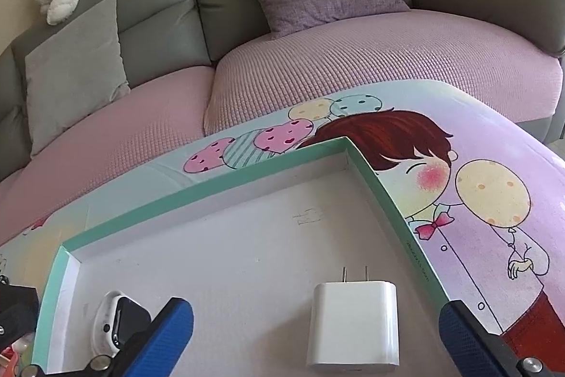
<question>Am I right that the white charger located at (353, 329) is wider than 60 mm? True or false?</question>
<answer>false</answer>
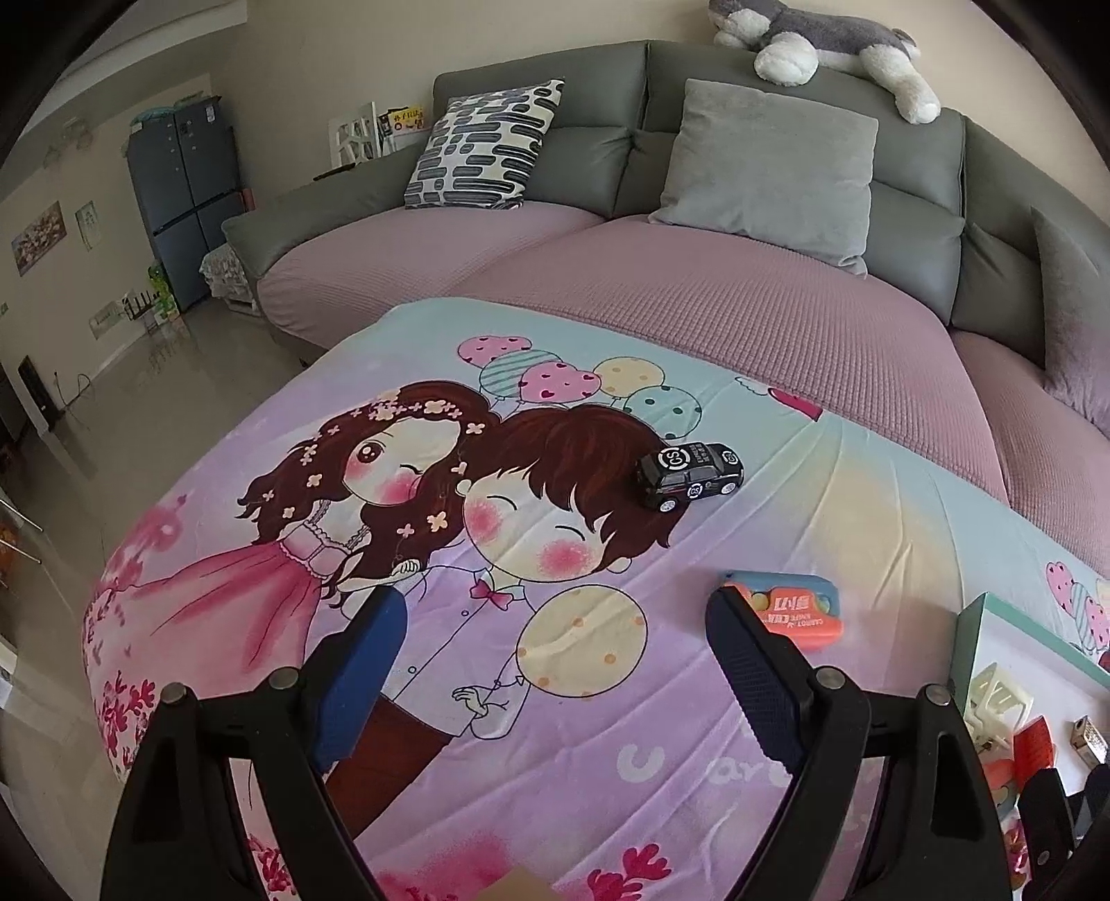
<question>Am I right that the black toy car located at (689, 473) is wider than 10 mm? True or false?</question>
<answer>true</answer>
